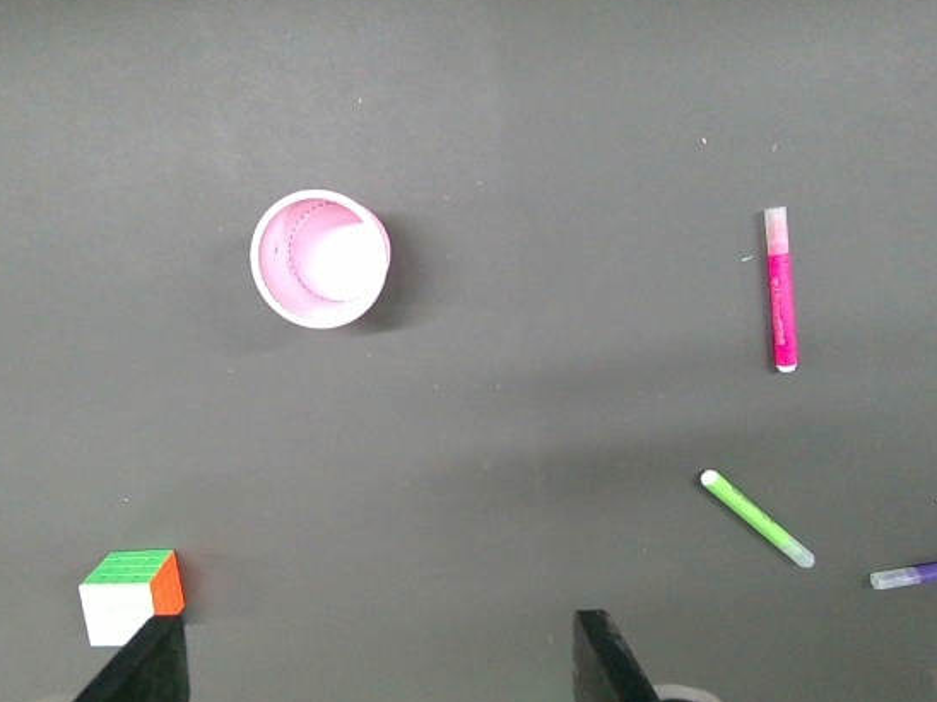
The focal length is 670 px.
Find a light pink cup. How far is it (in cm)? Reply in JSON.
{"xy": [318, 243], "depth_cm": 51.6}
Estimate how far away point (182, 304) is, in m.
0.54
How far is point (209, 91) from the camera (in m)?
0.49
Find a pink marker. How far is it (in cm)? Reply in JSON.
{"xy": [785, 333], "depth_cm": 53.1}
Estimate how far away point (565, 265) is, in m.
0.53
